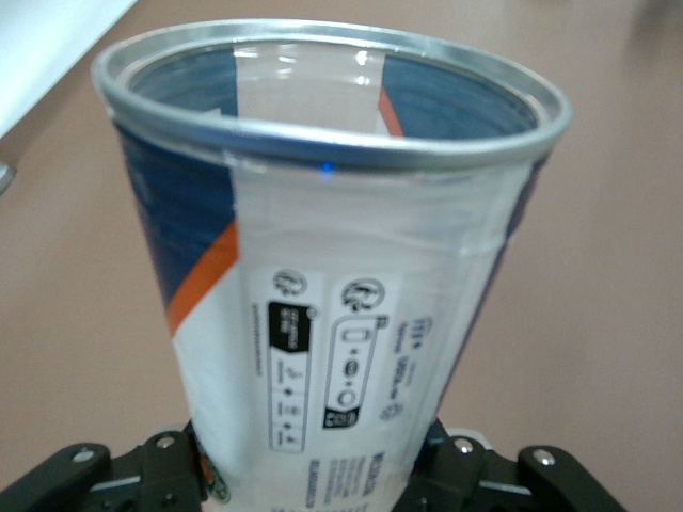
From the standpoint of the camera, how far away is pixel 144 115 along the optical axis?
58 millimetres

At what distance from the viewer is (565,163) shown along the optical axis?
34.0 centimetres

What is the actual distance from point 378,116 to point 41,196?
1.039 feet

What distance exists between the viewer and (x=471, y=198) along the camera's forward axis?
0.06 metres

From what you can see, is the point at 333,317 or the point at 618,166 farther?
the point at 618,166

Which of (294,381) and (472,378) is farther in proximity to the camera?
(472,378)

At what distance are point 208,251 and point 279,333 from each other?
1.8 cm

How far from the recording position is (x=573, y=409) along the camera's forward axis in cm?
26.6

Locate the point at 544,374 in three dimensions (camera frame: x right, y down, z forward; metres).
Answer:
(0.134, 0.076, 0.275)

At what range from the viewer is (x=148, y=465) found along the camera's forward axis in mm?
106

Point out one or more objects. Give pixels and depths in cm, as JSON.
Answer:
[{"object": "can", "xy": [320, 267], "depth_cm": 6.4}]

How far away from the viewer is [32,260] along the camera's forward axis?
30.3cm

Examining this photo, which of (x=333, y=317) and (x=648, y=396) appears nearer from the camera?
(x=333, y=317)

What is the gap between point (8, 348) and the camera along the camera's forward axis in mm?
278

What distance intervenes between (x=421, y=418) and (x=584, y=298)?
252mm

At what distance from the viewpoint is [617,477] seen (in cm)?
25.1

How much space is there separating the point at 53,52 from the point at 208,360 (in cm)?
44.7

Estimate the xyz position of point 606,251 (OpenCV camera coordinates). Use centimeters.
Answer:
(19.8, -0.7, 31.0)
